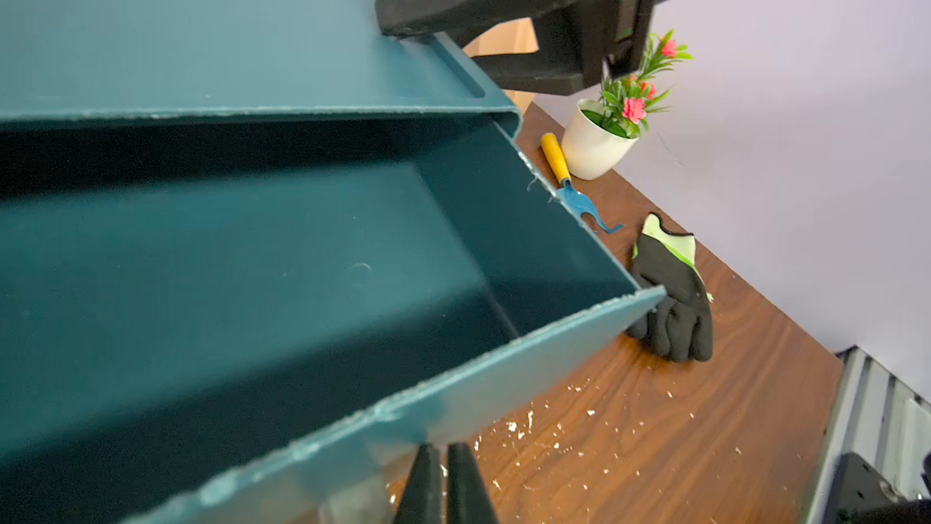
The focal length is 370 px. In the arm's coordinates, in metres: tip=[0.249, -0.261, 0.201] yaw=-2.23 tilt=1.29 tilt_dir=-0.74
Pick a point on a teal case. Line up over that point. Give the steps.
Teal case: at (249, 267)
Where the gripper would land: (438, 451)
Gap right in the picture: about -0.066 m
Gap up in the picture: about 0.058 m
Picture right, in the arm's axes = (cos(yaw), sin(yaw)) = (cos(-2.23), sin(-2.23)) = (-0.612, -0.790)
Picture up, in the arm's axes = (-sin(yaw), cos(yaw)) = (0.790, -0.612)
Move = gap right * picture right + gap up * picture up = -0.066 * (-0.612, -0.790) + 0.058 * (0.790, -0.612) = (0.086, 0.017) m
Goal = tip + move = (0.249, -0.261) + (0.086, 0.017) = (0.335, -0.244) m
Distance to move = sqrt(0.086^2 + 0.017^2) = 0.088 m
Lined up before the move (within 0.02 m)? 0.088 >= 0.02, so no
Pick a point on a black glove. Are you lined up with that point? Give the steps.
Black glove: at (674, 330)
Where the gripper would land: (438, 451)
Gap right in the picture: about 0.308 m
Gap up in the picture: about 0.192 m
Picture right, in the arm's axes = (cos(yaw), sin(yaw)) = (cos(-2.23), sin(-2.23)) = (-0.612, -0.790)
Picture up, in the arm's axes = (-sin(yaw), cos(yaw)) = (0.790, -0.612)
Move = gap right * picture right + gap up * picture up = 0.308 * (-0.612, -0.790) + 0.192 * (0.790, -0.612) = (-0.037, -0.361) m
Goal = tip + move = (0.249, -0.261) + (-0.037, -0.361) = (0.212, -0.622) m
Distance to move = sqrt((-0.037)^2 + (-0.361)^2) = 0.363 m
Lined up (within 0.02 m)? 0.363 >= 0.02, so no
